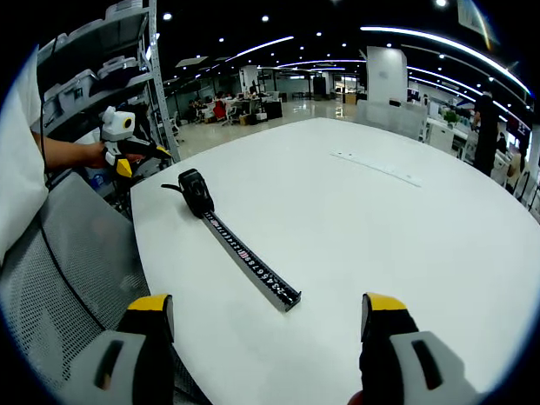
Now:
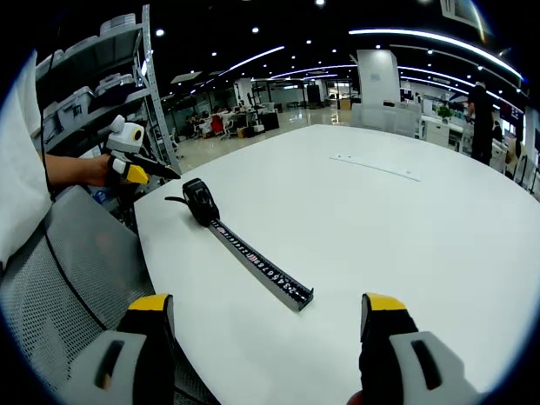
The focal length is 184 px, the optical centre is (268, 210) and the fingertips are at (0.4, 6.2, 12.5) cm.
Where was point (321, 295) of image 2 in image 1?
[309, 297]
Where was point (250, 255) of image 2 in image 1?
[242, 251]
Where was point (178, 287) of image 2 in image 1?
[170, 278]
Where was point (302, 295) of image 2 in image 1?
[289, 297]
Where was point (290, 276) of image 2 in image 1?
[279, 277]
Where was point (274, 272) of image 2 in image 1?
[264, 271]
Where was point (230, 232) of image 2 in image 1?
[224, 226]
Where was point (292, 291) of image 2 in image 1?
[280, 292]
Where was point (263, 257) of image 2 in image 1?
[253, 255]
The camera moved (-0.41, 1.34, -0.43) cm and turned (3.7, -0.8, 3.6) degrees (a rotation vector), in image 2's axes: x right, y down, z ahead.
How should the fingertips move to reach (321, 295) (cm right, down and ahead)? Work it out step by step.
Same point in image 1: (309, 297)
Lens distortion: large, but it mostly cancels out here
Without the rotation = (309, 297) rotated by (-3.7, 0.8, -3.6) degrees = (319, 309)
Disparity in y = 309 - 295 = 14 px
Pixels from centre = 309 - 210 = 99 px
Depth = (focal length * move down - pixels from centre * move ahead) / disparity = (184 * 1.34 - 99 * (-0.43)) / 14 = (246.56 - (-42.57)) / 14 = 289.13 / 14 = 20.7 cm
Right of the camera: about 6.7 cm
Down from the camera: about 10.6 cm
From the fingertips = (right, down, depth) - fingertips = (6.7, 10.6, 20.7) - (0.4, 6.2, 12.5) = (6.3, 4.4, 8.2) cm
Is that point where the fingertips would close? no
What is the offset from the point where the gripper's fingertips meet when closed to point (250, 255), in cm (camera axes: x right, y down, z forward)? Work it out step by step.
Same point in image 1: (242, 251)
Lens distortion: small
Without the rotation = (242, 251) rotated by (-3.7, 0.8, -3.6) degrees = (247, 265)
Disparity in y = 265 - 255 = 10 px
Pixels from centre = 265 - 210 = 55 px
Depth = (focal length * move down - pixels from centre * move ahead) / disparity = (184 * 1.34 - 55 * (-0.43)) / 10 = (246.56 - (-23.65)) / 10 = 270.21 / 10 = 27.0 cm
Right of the camera = (x - centre x) * depth / focal length = (250 - 268) * 27.0 / 184 = -2.6 cm
Down from the camera = (y - centre y) * depth / focal length = (255 - 210) * 27.0 / 184 = 6.6 cm
From the fingertips = (right, down, depth) - fingertips = (-2.6, 6.6, 27.0) - (0.4, 6.2, 12.5) = (-3.0, 0.4, 14.5) cm
Is that point where the fingertips would close? no
